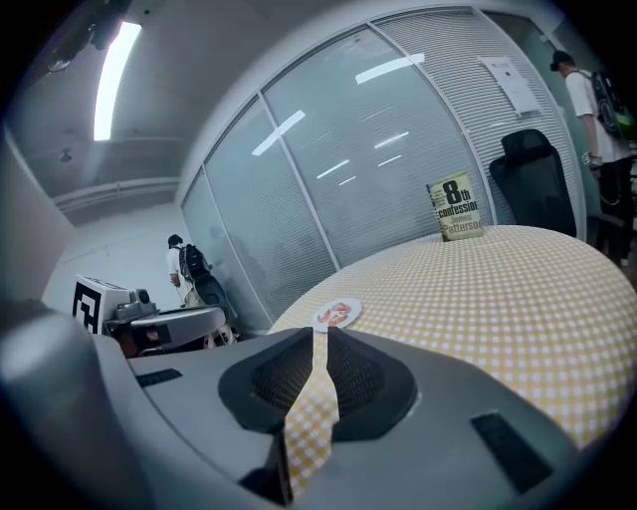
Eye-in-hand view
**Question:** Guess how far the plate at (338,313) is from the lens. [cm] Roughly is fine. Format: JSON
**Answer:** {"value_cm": 40}

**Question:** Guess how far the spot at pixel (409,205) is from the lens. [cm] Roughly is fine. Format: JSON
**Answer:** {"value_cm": 78}

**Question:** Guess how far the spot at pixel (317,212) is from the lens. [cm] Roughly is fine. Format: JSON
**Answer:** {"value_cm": 104}

